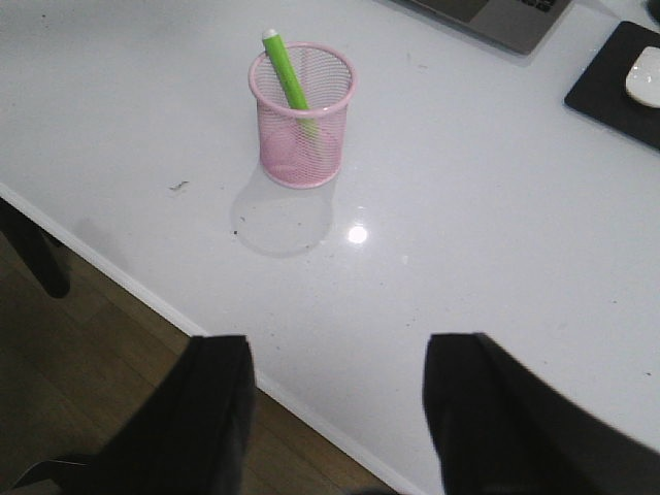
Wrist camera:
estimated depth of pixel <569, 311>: 42.7 cm
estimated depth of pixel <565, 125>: 55.0 cm
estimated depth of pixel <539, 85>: 58.3 cm
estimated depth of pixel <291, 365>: 38.7 cm
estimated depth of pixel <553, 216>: 48.2 cm
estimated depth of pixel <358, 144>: 51.6 cm
